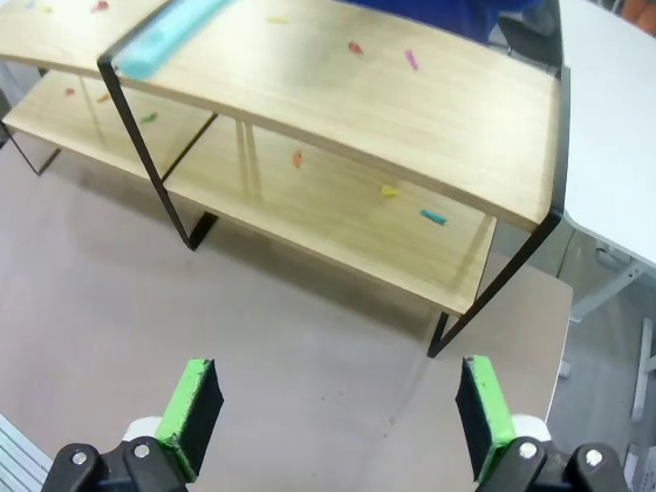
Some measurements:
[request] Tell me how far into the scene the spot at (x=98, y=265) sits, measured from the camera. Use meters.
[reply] 0.625 meters
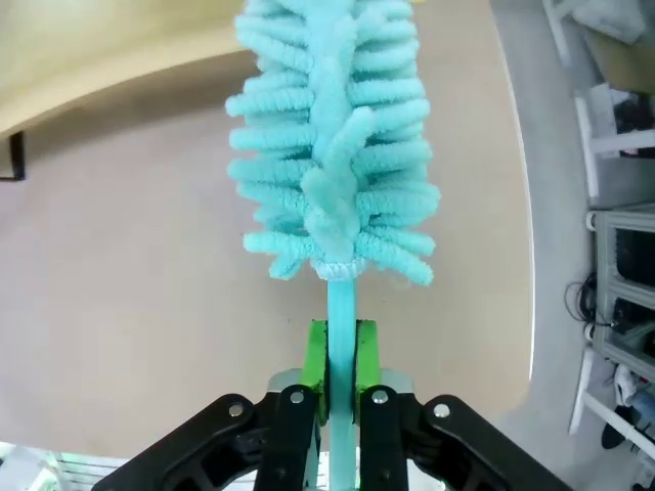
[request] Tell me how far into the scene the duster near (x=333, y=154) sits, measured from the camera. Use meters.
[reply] 0.100 meters
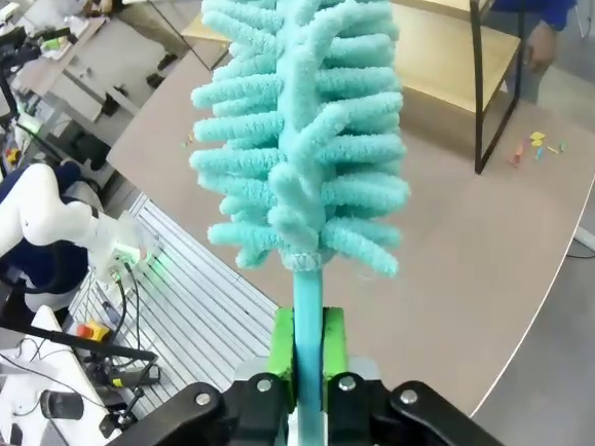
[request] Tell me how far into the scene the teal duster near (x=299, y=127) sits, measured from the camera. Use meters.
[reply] 0.100 meters
